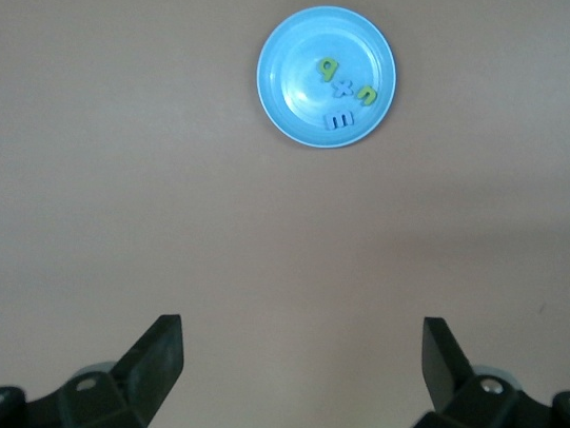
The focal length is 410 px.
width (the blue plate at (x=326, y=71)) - 200 mm
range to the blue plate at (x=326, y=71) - 602 mm
